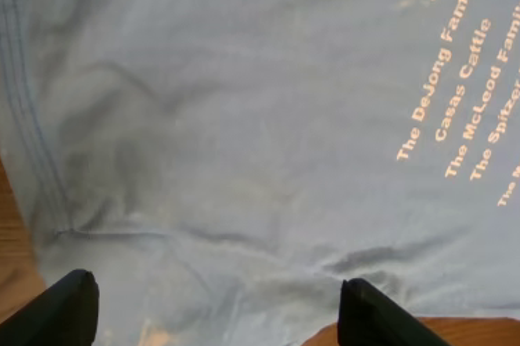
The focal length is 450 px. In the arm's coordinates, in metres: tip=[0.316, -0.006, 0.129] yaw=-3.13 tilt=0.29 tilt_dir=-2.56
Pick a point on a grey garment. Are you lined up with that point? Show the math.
Grey garment: at (252, 43)
Spot straight below the gripper: (151, 122)
Gap right in the picture ≈ 0.050 m
Gap up in the picture ≈ 0.037 m
Picture right, in the arm's axes = (cos(yaw), sin(yaw)) = (cos(-3.13), sin(-3.13)) = (-1.000, -0.012)
Picture up, in the arm's axes = (-sin(yaw), cos(yaw)) = (0.012, -1.000)
Move = gap right · picture right + gap up · picture up = 0.050 · (-1.000, -0.012) + 0.037 · (0.012, -1.000) = (-0.050, -0.038) m
Goal = tip + move = (0.316, -0.006) + (-0.050, -0.038) = (0.266, -0.044) m
Length of the move = √((-0.050)² + (-0.038)²) = 0.063 m
Lined up (within 0.02 m)? 0.063 ≥ 0.02, so no
